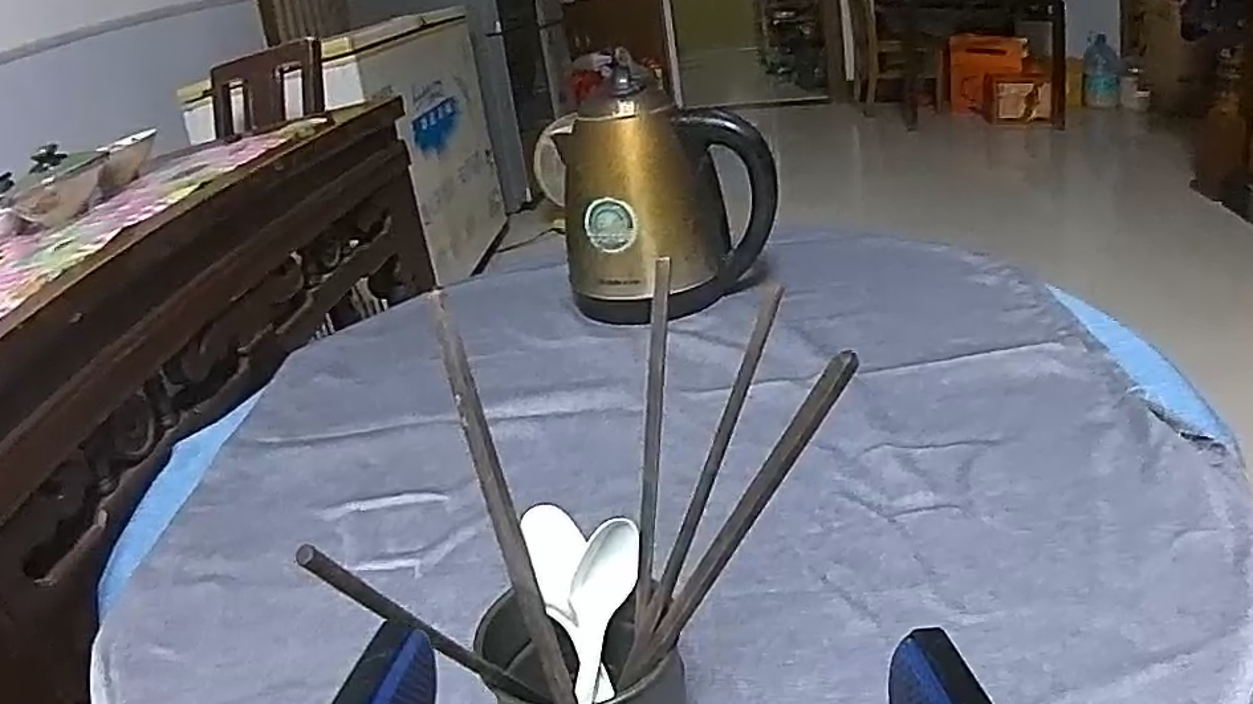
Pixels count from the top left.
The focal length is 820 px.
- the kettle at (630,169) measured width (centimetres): 22.3
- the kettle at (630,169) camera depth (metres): 0.720
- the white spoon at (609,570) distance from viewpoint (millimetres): 330
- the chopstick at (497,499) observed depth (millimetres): 326
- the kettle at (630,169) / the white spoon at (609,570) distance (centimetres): 48.6
